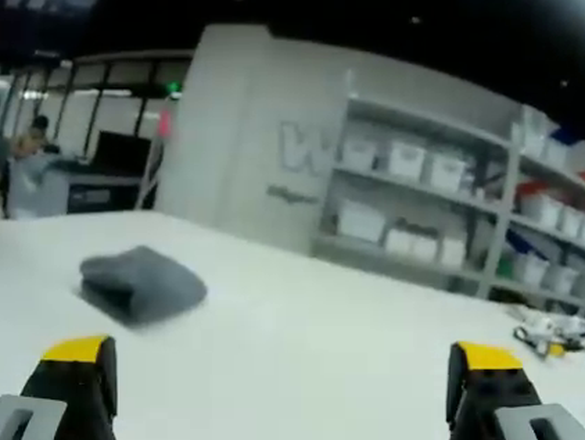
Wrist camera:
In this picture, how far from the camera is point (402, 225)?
2810 millimetres.
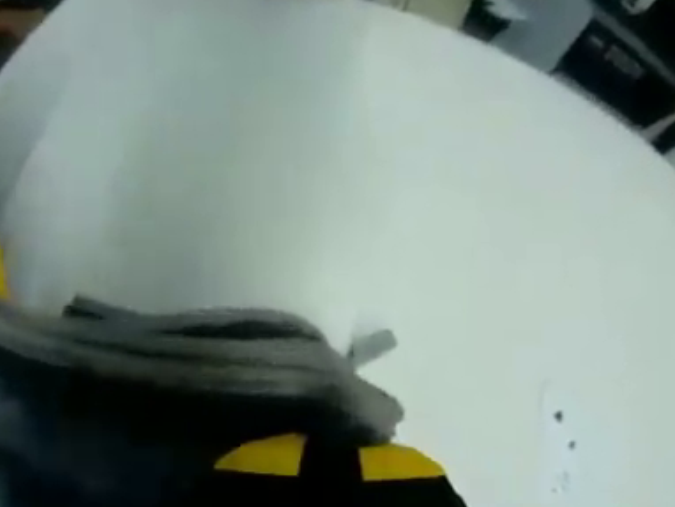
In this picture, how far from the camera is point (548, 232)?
336 millimetres.
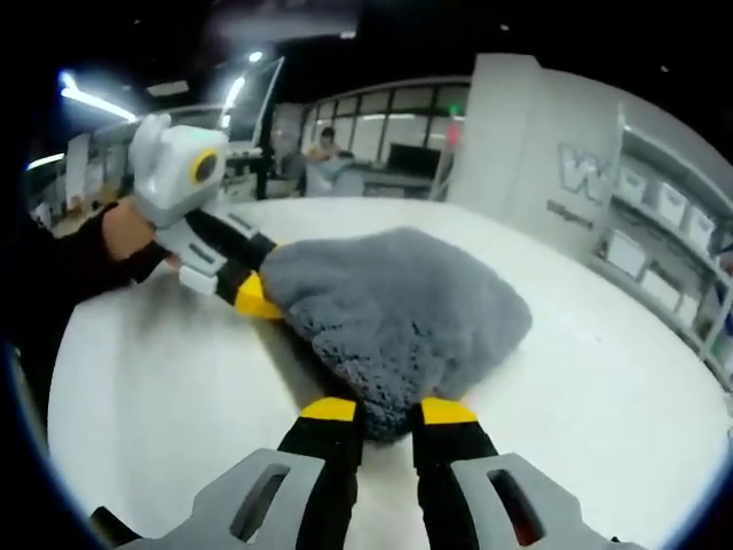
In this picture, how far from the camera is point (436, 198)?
2762 millimetres.
